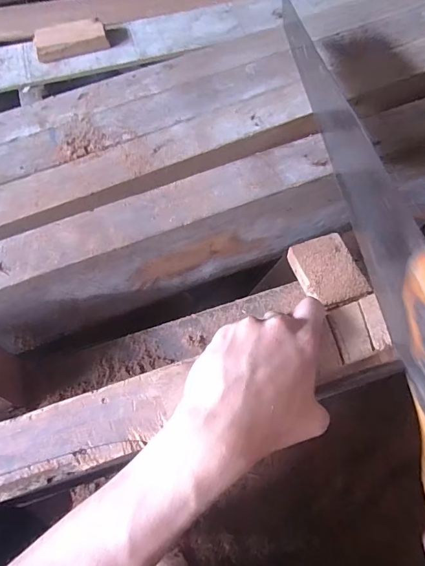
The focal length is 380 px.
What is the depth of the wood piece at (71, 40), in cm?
68.4
